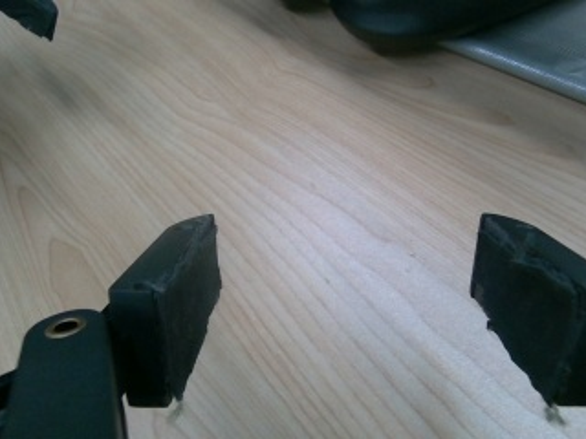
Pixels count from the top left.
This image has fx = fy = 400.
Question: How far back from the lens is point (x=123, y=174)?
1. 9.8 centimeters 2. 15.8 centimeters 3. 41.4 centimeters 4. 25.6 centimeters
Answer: 4.

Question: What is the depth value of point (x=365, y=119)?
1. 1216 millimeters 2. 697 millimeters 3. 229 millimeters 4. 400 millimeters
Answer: 3.

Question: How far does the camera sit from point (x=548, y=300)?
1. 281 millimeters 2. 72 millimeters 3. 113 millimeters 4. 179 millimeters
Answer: 2.

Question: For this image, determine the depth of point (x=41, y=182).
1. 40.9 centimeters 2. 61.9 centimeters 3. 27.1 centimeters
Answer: 3.

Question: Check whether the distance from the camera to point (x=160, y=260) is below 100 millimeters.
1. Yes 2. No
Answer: 1.

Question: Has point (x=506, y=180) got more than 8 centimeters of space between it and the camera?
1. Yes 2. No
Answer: 1.

